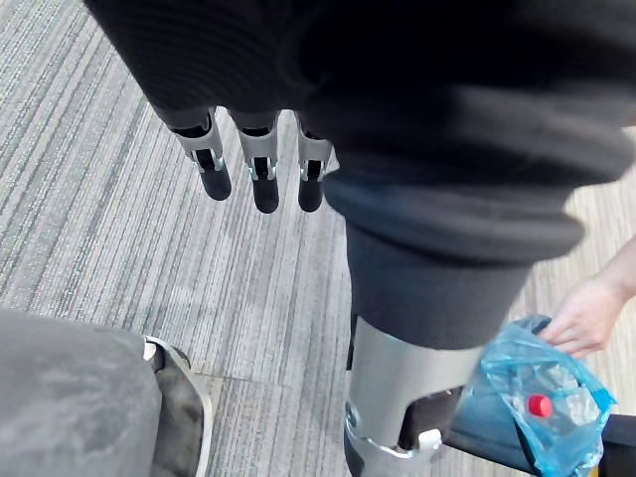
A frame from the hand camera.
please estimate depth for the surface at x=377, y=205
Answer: ~2.7 in
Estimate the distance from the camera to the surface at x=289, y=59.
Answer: ~2.5 in
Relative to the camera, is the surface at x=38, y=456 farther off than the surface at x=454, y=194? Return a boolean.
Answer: true
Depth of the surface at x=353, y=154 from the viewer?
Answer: ~2.7 in
